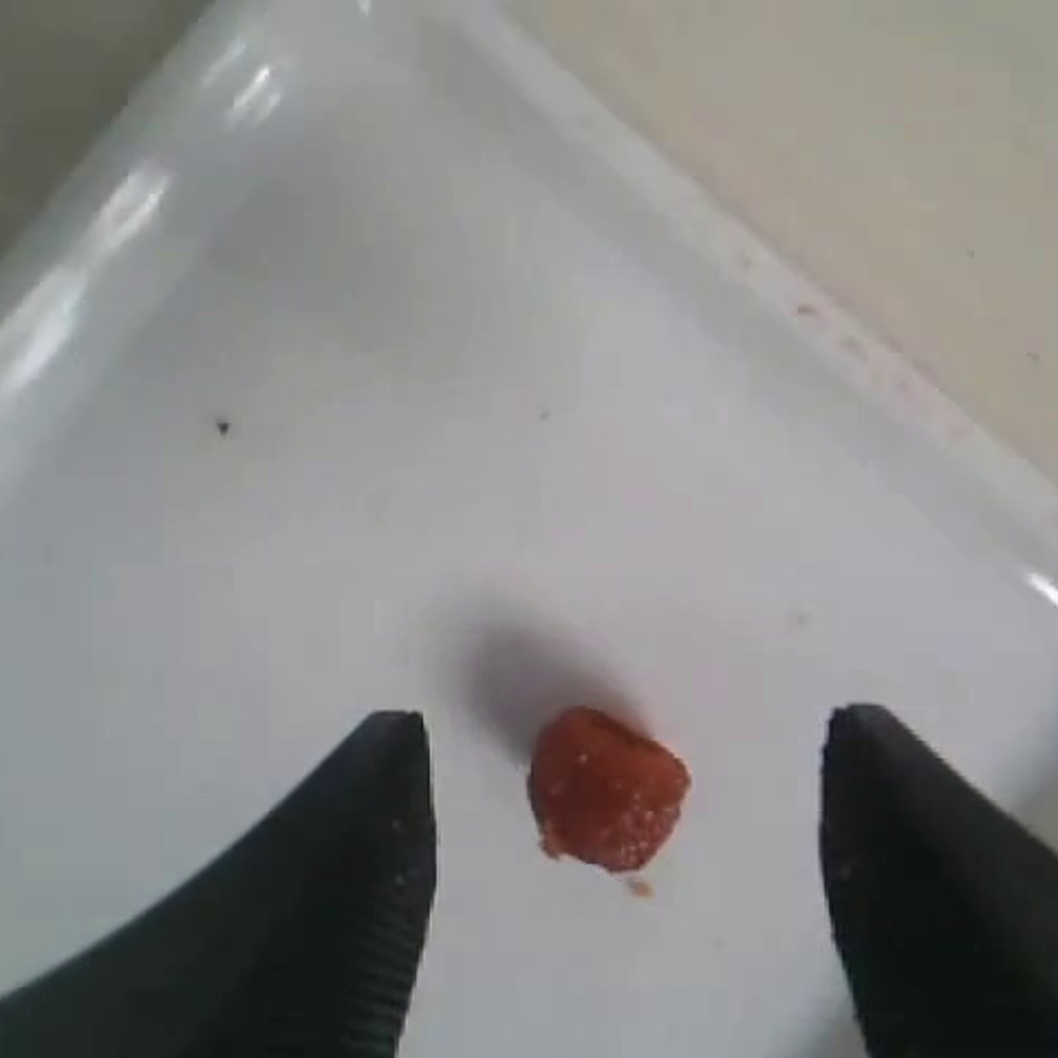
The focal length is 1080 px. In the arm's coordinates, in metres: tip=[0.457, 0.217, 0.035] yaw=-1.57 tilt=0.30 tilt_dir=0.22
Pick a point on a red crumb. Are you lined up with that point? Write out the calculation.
Red crumb: at (609, 787)
Spot straight below the gripper: (644, 669)
Error right in the image ≈ -0.004 m
Error up in the image ≈ -0.013 m
Image right, in the arm's axes = (cos(yaw), sin(yaw)) = (cos(-1.57), sin(-1.57)) = (0.001, -1.000)
Image up, in the arm's axes = (-sin(yaw), cos(yaw)) = (1.000, 0.001)
Move = error right · image right + error up · image up = -0.004 · (0.001, -1.000) + (-0.013) · (1.000, 0.001) = (-0.013, 0.004) m
Target = tip + move = (0.457, 0.217) + (-0.013, 0.004) = (0.444, 0.221) m
Distance to move = √((-0.013)² + 0.004²) = 0.014 m
Lined up (within 0.02 m)? 0.014 < 0.02, so yes
